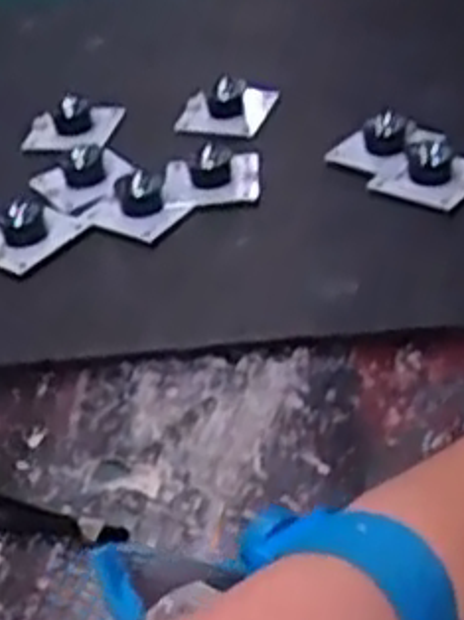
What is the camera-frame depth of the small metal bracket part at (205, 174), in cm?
56.3
